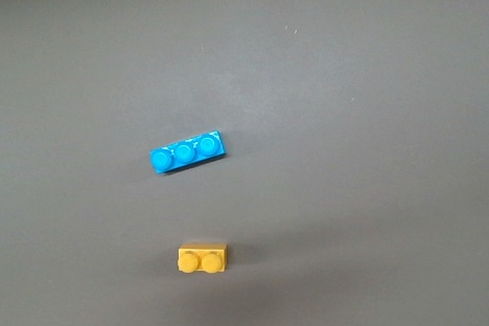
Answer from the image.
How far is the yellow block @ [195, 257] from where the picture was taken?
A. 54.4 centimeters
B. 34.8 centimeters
A.
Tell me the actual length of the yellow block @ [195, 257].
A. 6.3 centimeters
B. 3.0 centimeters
A.
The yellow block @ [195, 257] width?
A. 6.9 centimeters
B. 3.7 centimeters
B.
